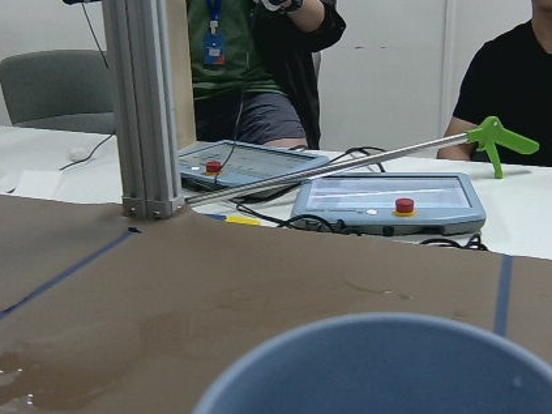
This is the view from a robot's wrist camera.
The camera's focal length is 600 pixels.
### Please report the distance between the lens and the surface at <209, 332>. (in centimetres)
I'd estimate 48.5 cm.

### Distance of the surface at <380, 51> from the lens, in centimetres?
The camera is 245.7 cm from the surface at <380, 51>.

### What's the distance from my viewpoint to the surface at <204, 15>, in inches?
I'd say 65.5 in.

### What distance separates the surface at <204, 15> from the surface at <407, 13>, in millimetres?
1046 mm

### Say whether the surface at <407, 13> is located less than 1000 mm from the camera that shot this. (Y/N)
N

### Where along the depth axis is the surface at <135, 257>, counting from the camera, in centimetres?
The camera is 62.2 cm from the surface at <135, 257>.

